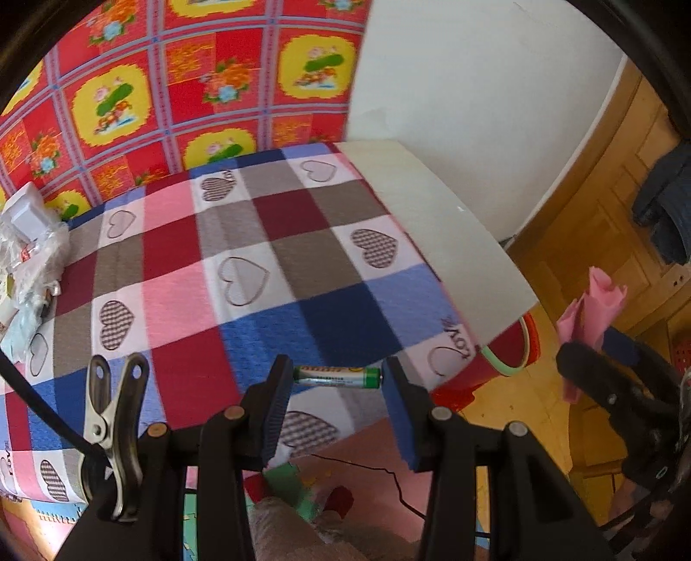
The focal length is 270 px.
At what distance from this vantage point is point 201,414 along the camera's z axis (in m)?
0.179

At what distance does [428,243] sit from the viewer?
31.3 centimetres

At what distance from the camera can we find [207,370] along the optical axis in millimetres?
198

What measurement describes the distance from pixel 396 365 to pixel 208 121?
39.2cm

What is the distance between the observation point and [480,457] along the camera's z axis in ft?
0.204

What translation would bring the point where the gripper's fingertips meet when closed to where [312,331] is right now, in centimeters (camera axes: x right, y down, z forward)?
(-2.0, -0.2, 10.1)

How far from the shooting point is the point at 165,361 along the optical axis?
0.195m

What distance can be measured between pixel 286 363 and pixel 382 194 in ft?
0.995

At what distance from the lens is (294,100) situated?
319 millimetres

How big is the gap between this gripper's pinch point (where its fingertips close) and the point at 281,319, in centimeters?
11.3

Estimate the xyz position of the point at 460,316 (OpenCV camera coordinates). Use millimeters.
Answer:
(135, 24, 264)

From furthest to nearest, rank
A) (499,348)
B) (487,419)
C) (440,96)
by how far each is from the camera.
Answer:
(487,419), (499,348), (440,96)

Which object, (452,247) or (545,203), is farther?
(545,203)

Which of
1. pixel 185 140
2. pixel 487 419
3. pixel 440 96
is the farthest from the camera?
pixel 487 419

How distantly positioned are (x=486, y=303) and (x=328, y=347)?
196 mm

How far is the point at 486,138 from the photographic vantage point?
0.557 m

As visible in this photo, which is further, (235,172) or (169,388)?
(235,172)

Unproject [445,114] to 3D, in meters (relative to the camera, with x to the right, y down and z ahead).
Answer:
(0.242, -0.395, 0.446)

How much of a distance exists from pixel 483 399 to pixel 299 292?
113.4 centimetres

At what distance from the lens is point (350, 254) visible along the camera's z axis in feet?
0.929

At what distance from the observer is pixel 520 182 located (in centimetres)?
85.3

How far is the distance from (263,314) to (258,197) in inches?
6.49

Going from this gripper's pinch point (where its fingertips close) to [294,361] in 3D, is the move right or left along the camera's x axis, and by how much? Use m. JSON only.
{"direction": "left", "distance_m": 0.034}

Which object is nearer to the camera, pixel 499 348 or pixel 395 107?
pixel 395 107

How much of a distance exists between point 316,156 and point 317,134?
58 millimetres

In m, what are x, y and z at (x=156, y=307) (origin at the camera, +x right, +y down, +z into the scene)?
(-0.177, 0.013, 0.219)

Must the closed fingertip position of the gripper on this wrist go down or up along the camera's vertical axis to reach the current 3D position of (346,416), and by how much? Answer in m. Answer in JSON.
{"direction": "down", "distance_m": 0.063}
